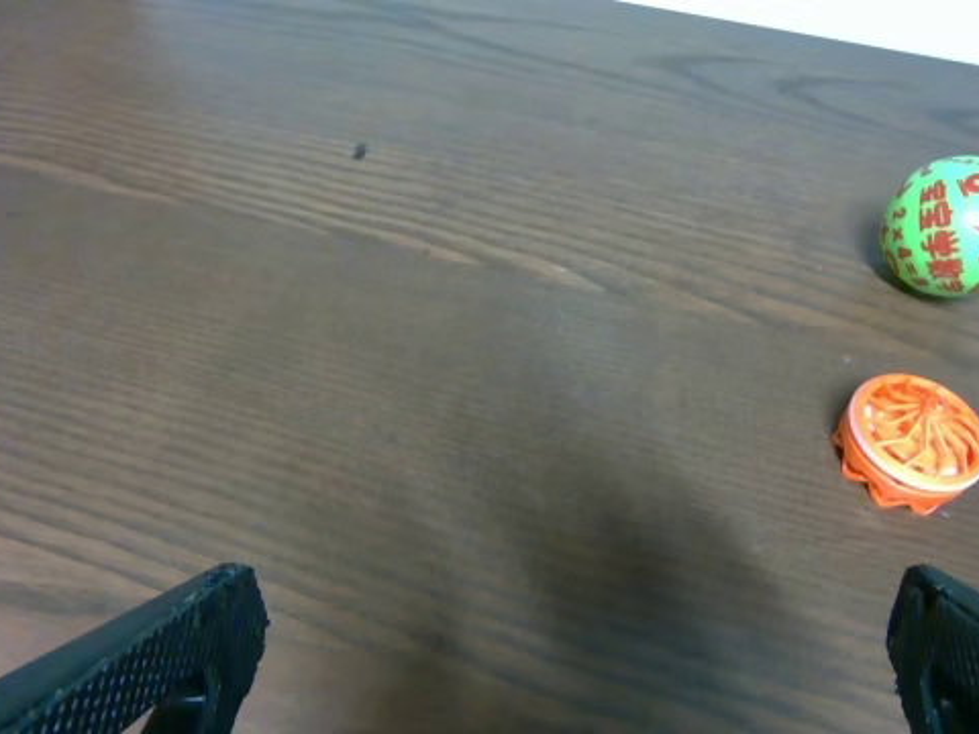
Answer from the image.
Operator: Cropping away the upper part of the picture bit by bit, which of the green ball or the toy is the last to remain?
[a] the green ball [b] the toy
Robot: [b]
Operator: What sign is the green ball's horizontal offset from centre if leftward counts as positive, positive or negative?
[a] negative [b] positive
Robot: [a]
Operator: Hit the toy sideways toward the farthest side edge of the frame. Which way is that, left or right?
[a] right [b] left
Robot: [b]
